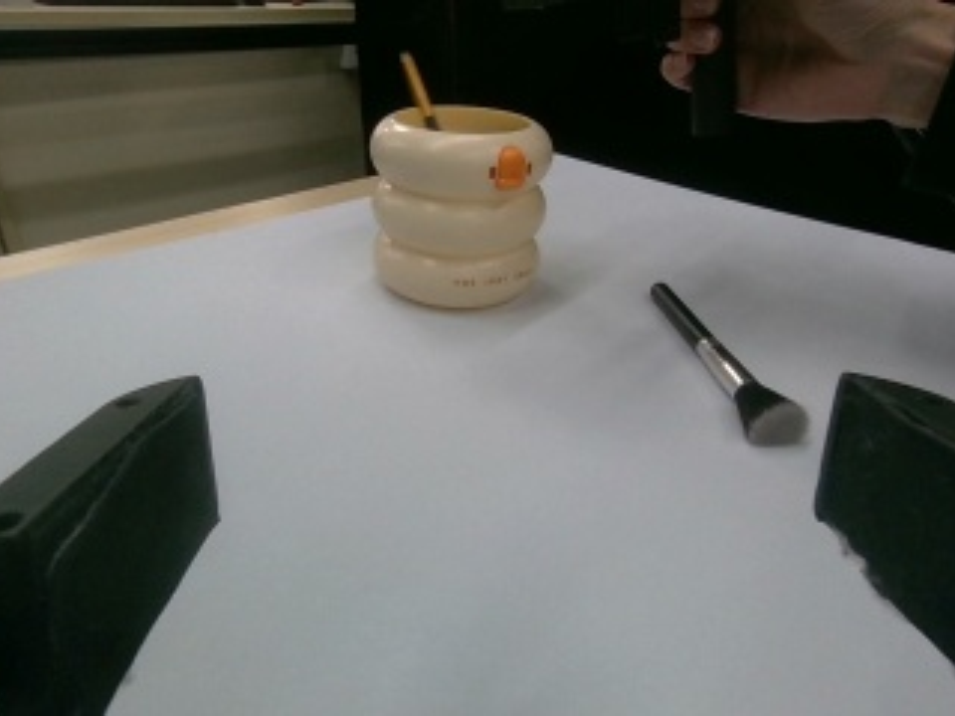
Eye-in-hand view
1. Grasp planning: width of the holder at pixel (x=464, y=210)?
A. 177 millimetres
B. 95 millimetres
B
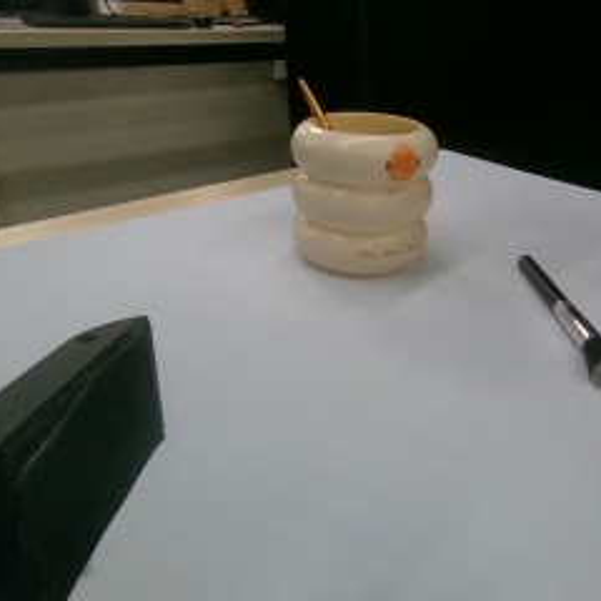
2. Grasp planning: width of the cup at pixel (x=364, y=191)?
A. 98 millimetres
B. 147 millimetres
C. 222 millimetres
D. 65 millimetres
A
